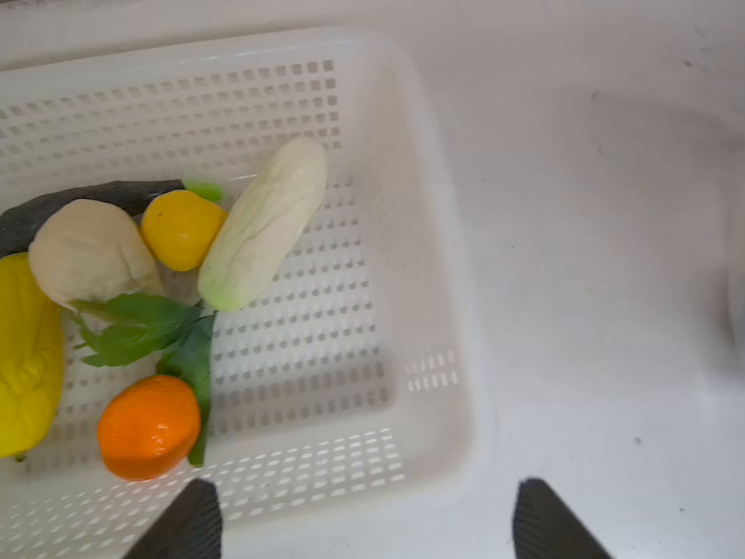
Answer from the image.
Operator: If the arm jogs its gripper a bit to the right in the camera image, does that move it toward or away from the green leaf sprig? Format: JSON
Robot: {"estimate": "away from"}
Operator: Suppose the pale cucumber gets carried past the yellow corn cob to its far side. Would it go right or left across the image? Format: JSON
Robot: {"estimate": "left"}
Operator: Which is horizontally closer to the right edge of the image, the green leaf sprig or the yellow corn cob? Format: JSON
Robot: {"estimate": "the green leaf sprig"}
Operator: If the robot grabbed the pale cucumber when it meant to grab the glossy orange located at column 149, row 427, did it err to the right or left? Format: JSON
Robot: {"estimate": "right"}
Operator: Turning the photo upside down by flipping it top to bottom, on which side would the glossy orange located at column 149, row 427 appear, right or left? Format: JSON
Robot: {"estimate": "left"}
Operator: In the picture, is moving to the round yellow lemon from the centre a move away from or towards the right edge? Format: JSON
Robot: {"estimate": "away from"}
